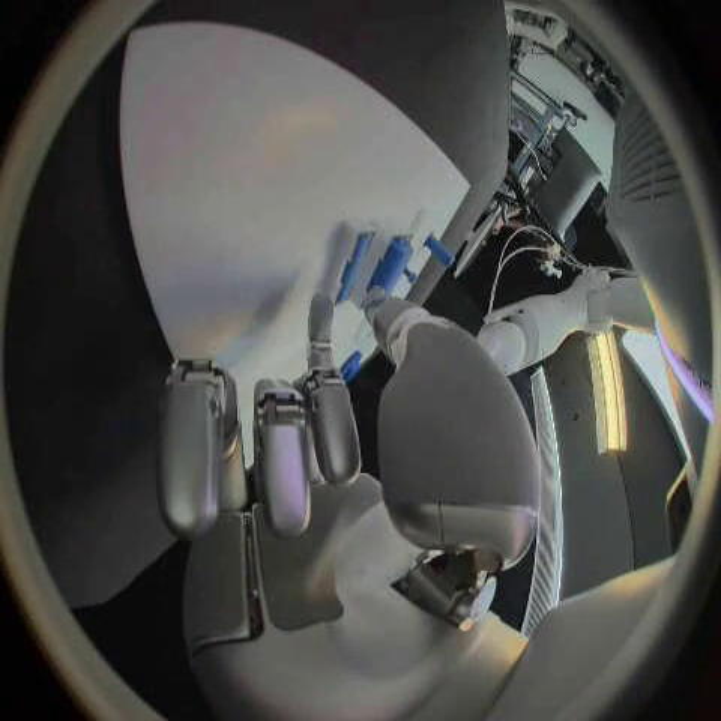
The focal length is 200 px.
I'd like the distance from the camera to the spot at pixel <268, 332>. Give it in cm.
Looks like 13 cm.

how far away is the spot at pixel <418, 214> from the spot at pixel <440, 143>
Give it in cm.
They're about 6 cm apart.

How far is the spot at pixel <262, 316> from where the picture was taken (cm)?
Approximately 12 cm.

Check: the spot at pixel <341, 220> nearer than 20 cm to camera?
Yes.

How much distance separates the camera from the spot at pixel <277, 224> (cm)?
That's 8 cm.

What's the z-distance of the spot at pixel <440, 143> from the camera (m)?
I'd estimate 0.13 m.

